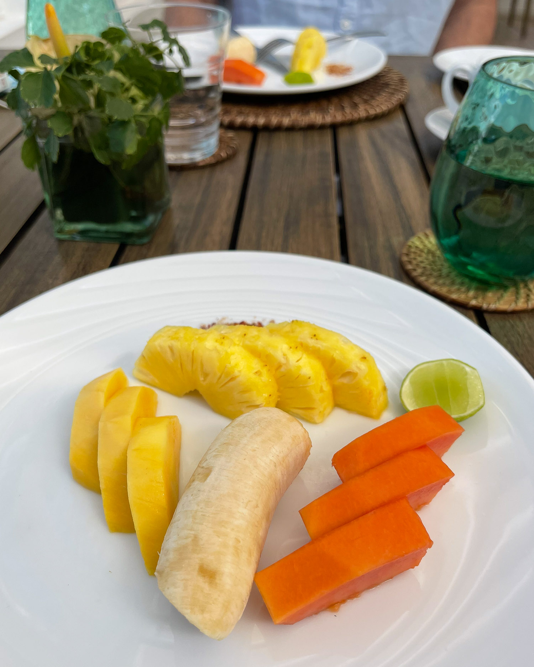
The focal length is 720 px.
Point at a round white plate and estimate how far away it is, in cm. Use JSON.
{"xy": [338, 54], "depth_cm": 114.1}
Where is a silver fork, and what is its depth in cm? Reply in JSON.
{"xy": [330, 42], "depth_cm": 115.3}
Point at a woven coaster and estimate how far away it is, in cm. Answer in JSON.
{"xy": [318, 105], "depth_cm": 104.3}
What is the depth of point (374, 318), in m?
0.670
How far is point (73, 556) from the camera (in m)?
0.524
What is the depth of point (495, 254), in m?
0.674
